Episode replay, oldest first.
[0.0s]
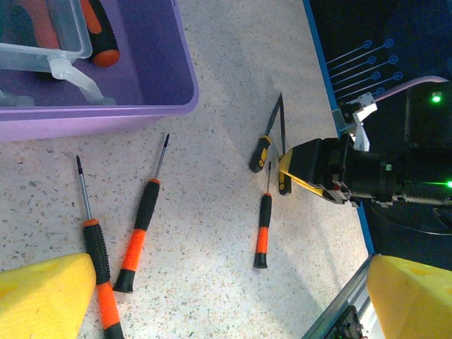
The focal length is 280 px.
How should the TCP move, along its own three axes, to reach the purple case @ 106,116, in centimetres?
That's 7.4 cm to the left, 2.7 cm up and 9.0 cm forward.
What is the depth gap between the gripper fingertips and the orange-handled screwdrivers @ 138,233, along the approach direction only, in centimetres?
10.7 cm along the approach axis.
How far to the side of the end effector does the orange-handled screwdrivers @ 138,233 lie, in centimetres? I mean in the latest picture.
Looks like 7.5 cm to the left.
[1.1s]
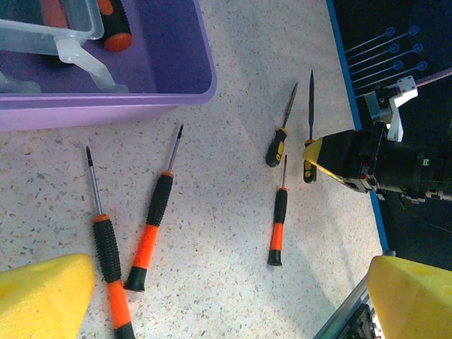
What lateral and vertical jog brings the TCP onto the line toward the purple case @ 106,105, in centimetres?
Go 6.5 cm to the left and 3.7 cm up.
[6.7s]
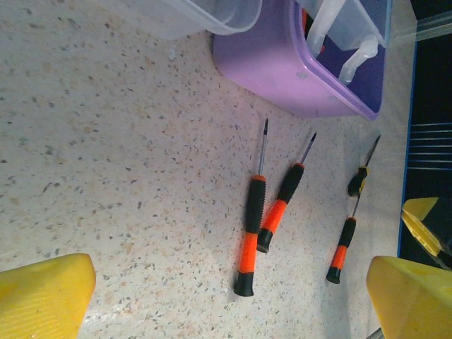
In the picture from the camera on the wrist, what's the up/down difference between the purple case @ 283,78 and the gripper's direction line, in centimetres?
Moving 4.4 cm up aligns it.
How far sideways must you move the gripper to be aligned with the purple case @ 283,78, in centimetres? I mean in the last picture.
It comes to 3.3 cm to the right.
